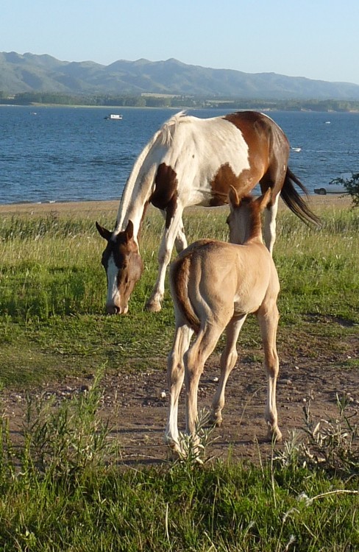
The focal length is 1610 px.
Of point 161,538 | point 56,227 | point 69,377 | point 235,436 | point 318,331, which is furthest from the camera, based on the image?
point 56,227

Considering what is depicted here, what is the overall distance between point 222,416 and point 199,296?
6.67ft

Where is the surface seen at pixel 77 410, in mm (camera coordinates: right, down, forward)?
(-586, 773, 9242)

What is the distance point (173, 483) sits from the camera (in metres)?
8.72

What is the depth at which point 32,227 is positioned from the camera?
32.4 m

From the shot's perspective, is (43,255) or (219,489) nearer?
(219,489)

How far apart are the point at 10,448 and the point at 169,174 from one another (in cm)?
906

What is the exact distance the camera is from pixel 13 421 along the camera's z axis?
11102mm

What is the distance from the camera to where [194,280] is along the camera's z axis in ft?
31.2

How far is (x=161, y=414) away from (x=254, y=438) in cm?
150

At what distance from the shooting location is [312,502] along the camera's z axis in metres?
8.18

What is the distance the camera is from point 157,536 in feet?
25.0

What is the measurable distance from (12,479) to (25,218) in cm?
3192

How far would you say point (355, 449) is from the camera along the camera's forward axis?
9883mm

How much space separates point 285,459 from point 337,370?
4.78 metres

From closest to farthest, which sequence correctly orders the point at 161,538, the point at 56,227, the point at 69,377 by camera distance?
the point at 161,538 → the point at 69,377 → the point at 56,227

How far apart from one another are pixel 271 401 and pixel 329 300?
7.71 metres

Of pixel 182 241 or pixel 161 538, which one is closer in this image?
pixel 161 538

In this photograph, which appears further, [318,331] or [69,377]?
[318,331]

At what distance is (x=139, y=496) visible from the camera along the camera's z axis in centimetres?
837

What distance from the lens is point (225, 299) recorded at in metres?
9.59

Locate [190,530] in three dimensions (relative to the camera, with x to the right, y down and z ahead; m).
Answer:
(0.05, 1.22, 7.73)

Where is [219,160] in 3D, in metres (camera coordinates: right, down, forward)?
(0.48, -1.38, 19.06)
